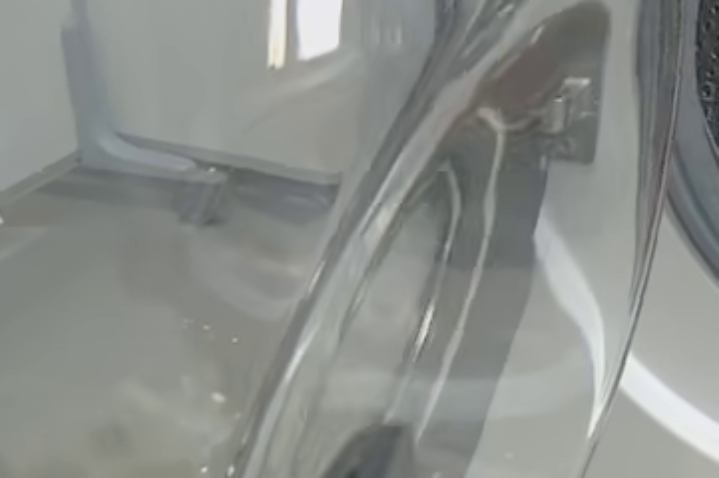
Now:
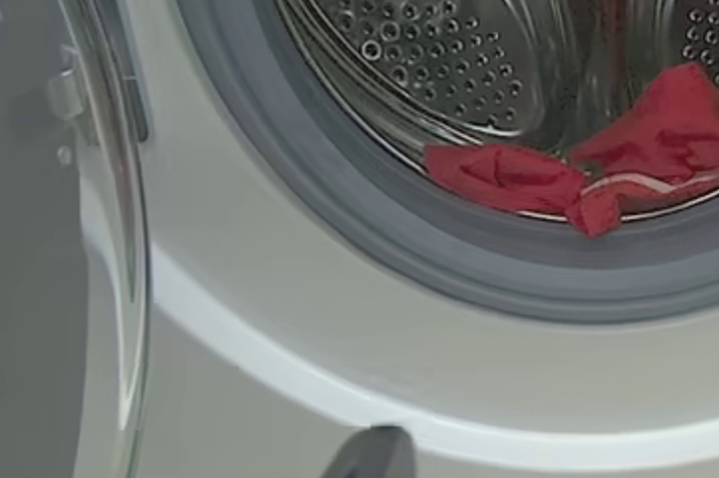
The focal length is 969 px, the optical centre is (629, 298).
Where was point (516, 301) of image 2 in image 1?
out of view
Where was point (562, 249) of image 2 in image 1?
out of view
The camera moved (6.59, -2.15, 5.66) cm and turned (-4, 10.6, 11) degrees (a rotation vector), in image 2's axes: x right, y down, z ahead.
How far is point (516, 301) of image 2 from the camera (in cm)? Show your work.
In image 1: out of view, so can't triangulate
Depth ≈ 42.7 cm
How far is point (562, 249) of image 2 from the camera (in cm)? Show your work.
In image 1: out of view, so can't triangulate
Depth ≈ 44.0 cm
